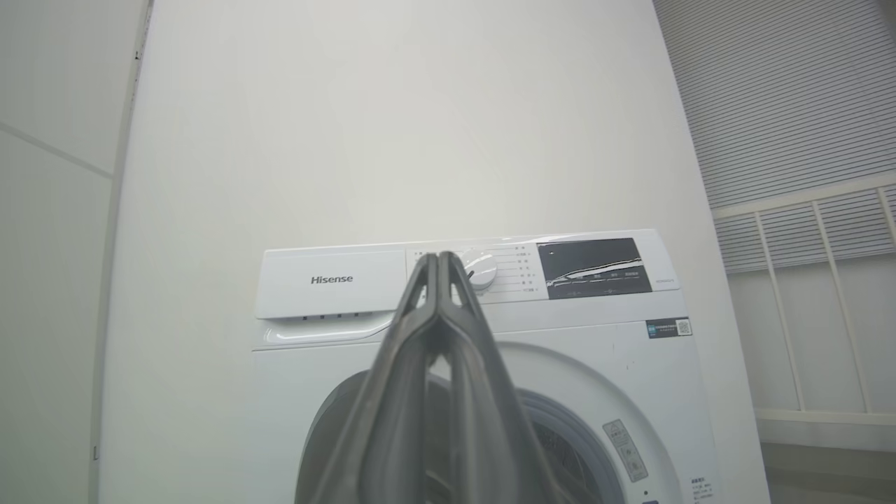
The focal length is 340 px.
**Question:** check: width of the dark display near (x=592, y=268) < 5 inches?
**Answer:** Yes.

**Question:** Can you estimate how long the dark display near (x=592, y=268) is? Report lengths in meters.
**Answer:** Approx. 0.152 meters.

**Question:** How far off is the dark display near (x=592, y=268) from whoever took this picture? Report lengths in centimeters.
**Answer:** Approx. 50.0 centimeters.

